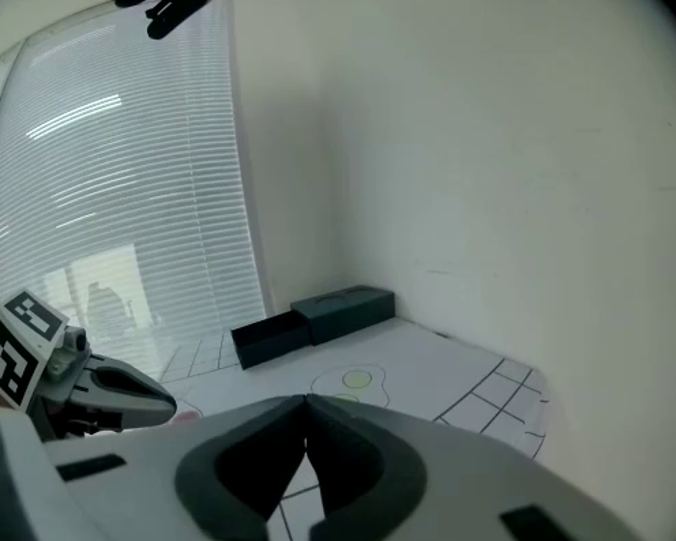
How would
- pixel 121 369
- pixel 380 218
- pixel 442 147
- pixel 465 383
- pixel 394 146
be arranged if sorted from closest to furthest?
pixel 121 369 < pixel 465 383 < pixel 442 147 < pixel 394 146 < pixel 380 218

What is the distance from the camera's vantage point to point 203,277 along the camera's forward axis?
53.5 cm

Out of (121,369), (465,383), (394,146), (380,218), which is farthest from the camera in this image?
(380,218)

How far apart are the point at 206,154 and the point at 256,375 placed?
2.089 ft

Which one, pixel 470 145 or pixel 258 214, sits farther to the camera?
pixel 258 214

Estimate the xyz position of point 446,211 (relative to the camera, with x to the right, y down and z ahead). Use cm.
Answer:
(20.1, -11.1, 36.8)

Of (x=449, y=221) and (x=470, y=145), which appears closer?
(x=470, y=145)

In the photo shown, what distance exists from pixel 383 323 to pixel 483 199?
1.067 ft

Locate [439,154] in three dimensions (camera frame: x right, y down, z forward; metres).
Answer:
(0.191, -0.216, 0.353)

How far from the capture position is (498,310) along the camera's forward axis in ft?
0.989

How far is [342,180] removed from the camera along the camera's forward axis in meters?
0.620

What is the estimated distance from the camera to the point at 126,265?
423 mm

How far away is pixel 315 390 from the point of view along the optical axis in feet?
0.914

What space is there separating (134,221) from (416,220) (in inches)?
29.61

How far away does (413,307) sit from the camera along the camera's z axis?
0.466 metres

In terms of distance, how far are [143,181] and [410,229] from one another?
2.439 feet

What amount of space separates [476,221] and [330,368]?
0.352 meters

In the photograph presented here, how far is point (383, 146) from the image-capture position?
18.14 inches

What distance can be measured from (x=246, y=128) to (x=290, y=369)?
0.685 meters

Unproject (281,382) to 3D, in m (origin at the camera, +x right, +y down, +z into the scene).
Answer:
(-0.091, 0.185, 0.301)

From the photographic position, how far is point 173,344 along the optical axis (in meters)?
0.488

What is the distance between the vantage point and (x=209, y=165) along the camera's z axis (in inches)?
20.67
